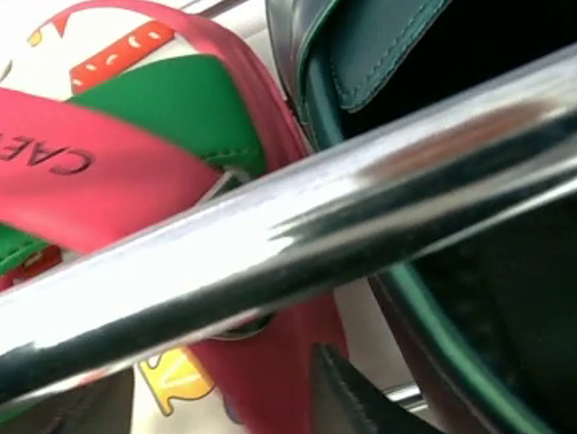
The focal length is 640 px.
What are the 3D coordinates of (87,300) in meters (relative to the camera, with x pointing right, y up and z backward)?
(-0.025, -0.010, -0.077)

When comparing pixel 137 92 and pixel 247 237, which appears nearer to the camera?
pixel 247 237

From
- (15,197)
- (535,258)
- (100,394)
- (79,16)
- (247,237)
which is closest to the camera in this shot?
(247,237)

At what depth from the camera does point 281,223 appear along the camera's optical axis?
0.243 ft

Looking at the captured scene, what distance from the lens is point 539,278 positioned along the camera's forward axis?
0.519ft

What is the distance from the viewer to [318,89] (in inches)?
5.95

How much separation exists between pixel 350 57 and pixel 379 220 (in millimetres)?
84

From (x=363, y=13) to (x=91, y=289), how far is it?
99mm

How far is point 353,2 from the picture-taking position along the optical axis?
6.01 inches

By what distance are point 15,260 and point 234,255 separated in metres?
0.092

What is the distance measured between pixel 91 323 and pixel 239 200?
24mm

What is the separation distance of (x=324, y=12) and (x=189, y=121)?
0.042 metres

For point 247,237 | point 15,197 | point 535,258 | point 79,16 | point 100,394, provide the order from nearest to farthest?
point 247,237
point 100,394
point 15,197
point 535,258
point 79,16

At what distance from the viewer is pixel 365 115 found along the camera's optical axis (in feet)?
0.483

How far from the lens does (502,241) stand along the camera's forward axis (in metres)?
0.163

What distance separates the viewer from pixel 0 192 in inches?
5.55

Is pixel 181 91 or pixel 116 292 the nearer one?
pixel 116 292

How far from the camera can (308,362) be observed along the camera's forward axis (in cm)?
15.7

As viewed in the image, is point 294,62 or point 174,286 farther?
point 294,62

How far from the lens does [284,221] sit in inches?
2.92

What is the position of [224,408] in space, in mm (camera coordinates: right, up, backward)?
(-17, -51, -166)

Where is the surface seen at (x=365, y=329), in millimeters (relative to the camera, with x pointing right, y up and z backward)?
(26, -38, -215)
